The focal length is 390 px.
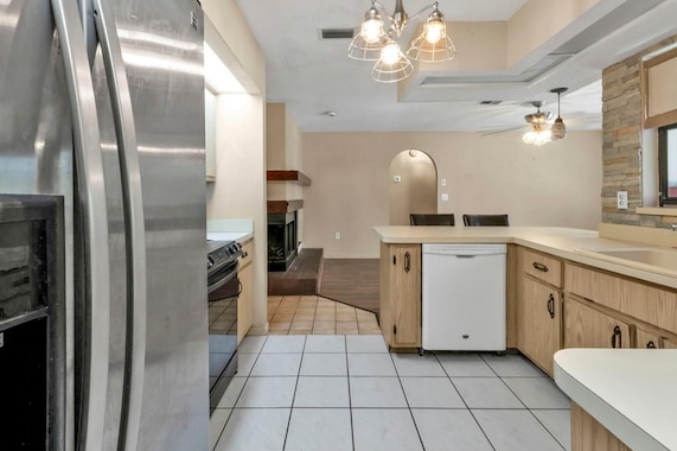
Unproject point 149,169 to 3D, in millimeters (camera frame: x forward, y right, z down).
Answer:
(737, -367, -109)

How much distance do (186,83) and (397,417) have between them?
183cm

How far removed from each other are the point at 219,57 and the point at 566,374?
7.82 feet

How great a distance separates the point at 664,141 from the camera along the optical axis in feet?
7.98

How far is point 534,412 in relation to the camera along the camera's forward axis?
2072mm

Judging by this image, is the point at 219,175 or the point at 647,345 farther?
the point at 219,175

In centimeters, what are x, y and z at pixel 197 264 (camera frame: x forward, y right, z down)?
(101, -37, 10)

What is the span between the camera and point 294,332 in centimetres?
326

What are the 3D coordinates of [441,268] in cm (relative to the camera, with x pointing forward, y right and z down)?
(271, 71, 30)

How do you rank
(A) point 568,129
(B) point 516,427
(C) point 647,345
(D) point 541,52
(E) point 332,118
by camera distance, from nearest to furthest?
(C) point 647,345 < (B) point 516,427 < (D) point 541,52 < (E) point 332,118 < (A) point 568,129

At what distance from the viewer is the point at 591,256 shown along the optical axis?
191 centimetres

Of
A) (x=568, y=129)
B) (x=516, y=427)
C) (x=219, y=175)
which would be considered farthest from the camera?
(x=568, y=129)

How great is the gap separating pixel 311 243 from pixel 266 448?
18.1 ft

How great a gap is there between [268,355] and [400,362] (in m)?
0.94

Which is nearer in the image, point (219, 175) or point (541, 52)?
point (541, 52)

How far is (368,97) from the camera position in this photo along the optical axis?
4750 millimetres

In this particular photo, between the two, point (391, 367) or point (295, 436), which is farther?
point (391, 367)

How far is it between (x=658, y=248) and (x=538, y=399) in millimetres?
1042

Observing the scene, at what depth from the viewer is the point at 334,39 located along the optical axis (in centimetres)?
310

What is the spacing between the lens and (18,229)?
1.40 feet

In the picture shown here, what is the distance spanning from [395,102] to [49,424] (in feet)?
16.5

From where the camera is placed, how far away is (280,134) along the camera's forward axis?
16.1 ft

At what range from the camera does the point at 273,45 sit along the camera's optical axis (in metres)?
3.19
